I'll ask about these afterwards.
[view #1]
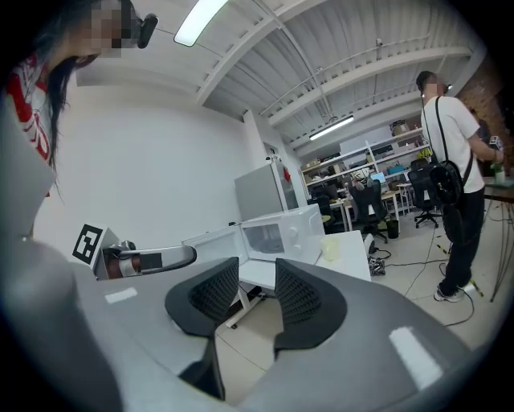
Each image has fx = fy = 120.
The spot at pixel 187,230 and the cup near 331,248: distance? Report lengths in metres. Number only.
1.087
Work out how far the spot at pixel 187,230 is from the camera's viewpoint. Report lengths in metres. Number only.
0.987
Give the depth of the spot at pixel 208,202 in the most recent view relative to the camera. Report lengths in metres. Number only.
1.211
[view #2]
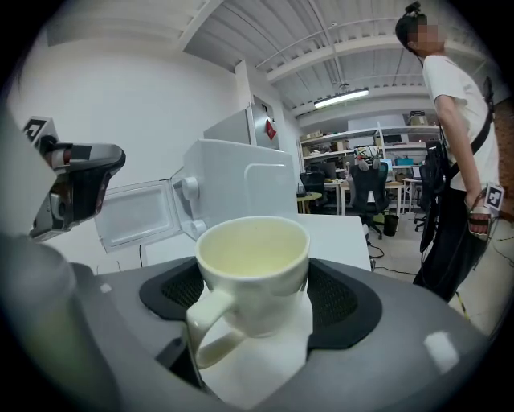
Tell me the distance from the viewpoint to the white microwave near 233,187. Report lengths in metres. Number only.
0.201
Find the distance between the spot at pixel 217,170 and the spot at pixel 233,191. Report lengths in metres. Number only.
0.045
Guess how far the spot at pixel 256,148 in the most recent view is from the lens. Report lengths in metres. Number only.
0.240
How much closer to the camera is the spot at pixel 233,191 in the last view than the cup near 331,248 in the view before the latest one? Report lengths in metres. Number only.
0.258
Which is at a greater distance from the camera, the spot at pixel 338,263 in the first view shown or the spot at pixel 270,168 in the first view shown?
spot at pixel 270,168 in the first view shown
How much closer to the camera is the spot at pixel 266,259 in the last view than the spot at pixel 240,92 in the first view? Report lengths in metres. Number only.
1.428
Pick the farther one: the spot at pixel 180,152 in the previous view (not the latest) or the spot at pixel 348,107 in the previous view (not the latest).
spot at pixel 348,107 in the previous view (not the latest)
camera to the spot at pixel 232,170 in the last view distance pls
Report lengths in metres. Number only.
0.197
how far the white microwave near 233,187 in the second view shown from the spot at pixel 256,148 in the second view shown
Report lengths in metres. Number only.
0.100
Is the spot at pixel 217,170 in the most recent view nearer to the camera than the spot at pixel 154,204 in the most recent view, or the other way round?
spot at pixel 217,170 in the most recent view
